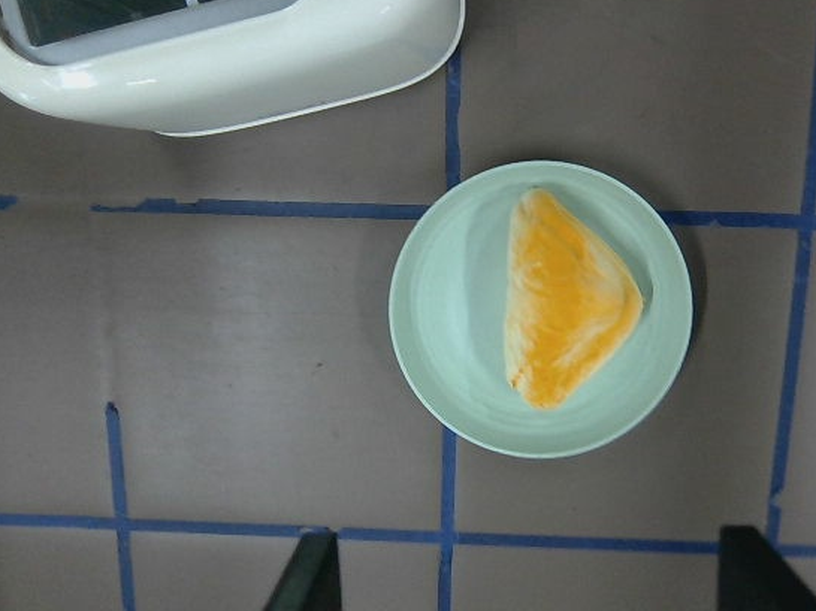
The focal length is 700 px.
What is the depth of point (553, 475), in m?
0.504
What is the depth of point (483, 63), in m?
0.452
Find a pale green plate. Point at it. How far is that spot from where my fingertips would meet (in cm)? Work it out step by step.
Where the fingertips would meet: at (524, 550), depth ≈ 16.0 cm
Pale green plate: at (449, 284), depth ≈ 47.1 cm
Ahead = object depth − fingertip depth = 47.1 − 16.0 = 31.1 cm
Right of the fingertips ≈ -2.9 cm
Down from the fingertips ≈ -6.8 cm
Distance = √(ahead² + right² + down²) = √(31.1² + (-2.9)² + (-6.8)²) = 32.0 cm
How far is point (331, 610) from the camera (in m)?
0.139
